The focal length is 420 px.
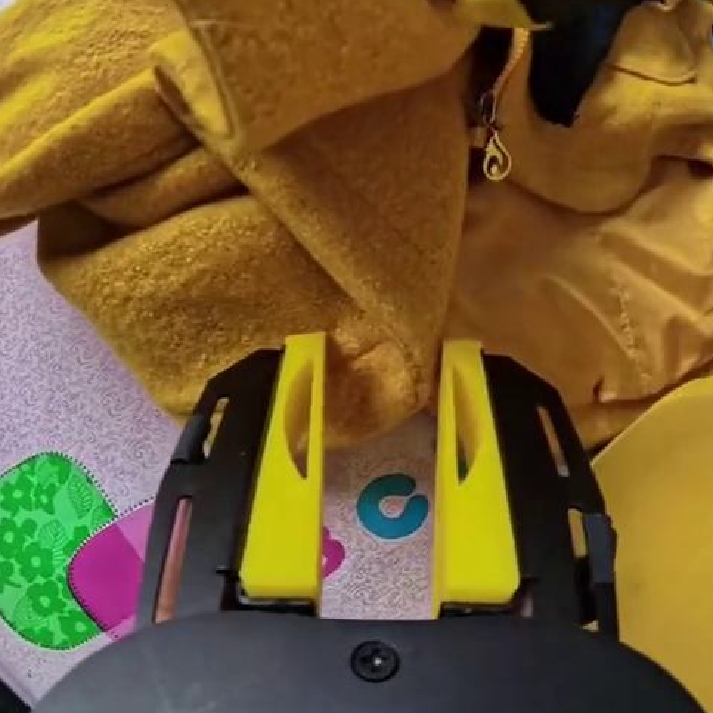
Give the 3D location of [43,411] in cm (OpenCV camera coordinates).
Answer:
(-20.5, 3.6, 22.7)

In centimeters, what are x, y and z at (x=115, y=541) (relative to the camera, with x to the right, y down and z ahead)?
(-15.5, 11.9, 22.8)

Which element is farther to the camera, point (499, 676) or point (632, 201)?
point (632, 201)

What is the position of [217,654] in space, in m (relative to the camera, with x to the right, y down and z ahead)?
(-0.020, 0.042, 0.048)

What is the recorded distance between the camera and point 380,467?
0.844 ft

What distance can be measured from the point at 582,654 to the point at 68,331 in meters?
0.29

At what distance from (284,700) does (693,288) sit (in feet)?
1.19

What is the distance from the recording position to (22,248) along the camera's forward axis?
22.5cm

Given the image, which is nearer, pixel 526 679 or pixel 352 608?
pixel 526 679

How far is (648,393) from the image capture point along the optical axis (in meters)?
0.26

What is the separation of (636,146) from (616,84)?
0.164 ft

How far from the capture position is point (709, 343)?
0.861ft

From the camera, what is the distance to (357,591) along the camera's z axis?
251 mm

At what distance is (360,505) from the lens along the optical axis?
0.834 ft

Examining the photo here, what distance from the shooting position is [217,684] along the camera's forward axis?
0.04 m

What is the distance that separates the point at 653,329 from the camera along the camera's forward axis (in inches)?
10.10

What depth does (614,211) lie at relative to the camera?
0.27 meters

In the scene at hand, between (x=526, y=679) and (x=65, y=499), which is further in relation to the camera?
(x=65, y=499)

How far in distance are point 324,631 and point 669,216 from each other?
14.51 inches

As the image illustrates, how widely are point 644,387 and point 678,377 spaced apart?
38 millimetres

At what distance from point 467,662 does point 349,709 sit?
17 mm
